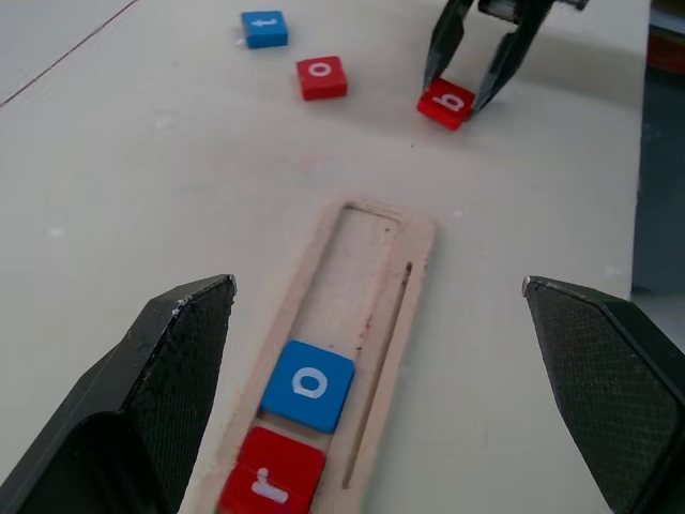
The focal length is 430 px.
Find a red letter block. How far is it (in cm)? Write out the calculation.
Pixel: (322, 75)
Opposite edges: (300, 81), (343, 74)
Span in pixels = sqrt((343 - 300)^2 + (81 - 74)^2) = 44 px
Physical span: about 2.9 cm
Depth = focal length * physical span / span in pixels = 430 * 2.9 / 44 = 28.3 cm
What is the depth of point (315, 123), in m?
0.265
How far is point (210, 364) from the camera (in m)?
0.086
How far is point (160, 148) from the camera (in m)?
0.248
